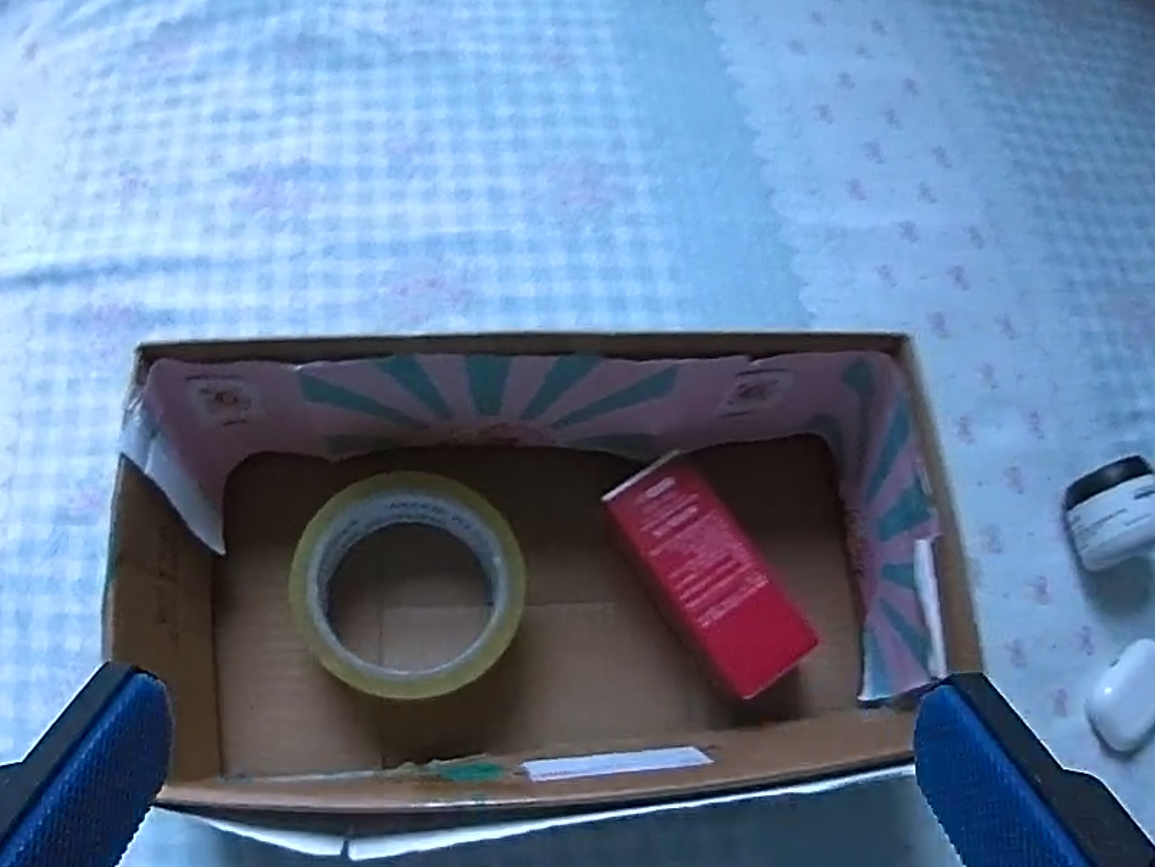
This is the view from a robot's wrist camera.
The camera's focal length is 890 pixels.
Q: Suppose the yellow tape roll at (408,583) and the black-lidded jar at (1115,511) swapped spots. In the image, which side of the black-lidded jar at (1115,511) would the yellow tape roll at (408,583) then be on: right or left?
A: right
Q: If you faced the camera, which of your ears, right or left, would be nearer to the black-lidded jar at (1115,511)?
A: left
